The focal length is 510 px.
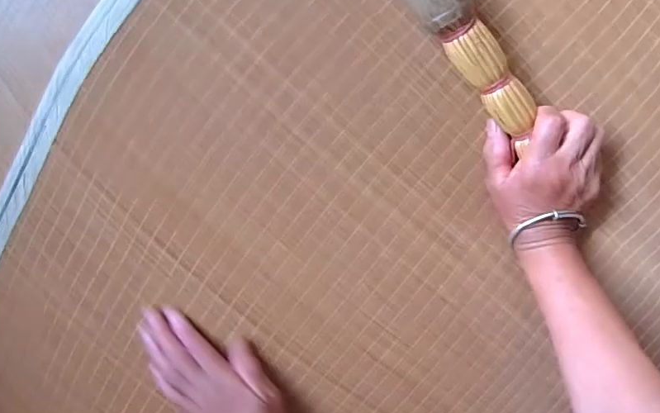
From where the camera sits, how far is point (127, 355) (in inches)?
17.94

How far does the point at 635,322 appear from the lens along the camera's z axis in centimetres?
43.1

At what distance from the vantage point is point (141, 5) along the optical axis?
367 millimetres

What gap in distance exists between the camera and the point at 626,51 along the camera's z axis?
36.9 centimetres

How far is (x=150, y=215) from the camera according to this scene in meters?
0.42

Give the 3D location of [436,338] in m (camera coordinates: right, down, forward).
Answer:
(0.091, 0.118, 0.438)

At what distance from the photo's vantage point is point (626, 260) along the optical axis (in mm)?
425

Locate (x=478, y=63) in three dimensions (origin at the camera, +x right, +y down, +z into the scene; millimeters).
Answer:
(107, -107, 359)

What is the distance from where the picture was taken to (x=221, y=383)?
0.43 metres

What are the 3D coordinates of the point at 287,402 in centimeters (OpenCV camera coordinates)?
(-4.8, 17.9, 45.4)

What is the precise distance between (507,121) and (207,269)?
0.914 ft

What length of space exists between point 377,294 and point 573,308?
163 mm

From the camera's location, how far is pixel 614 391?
30.1 cm

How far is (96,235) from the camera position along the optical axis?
1.416 ft
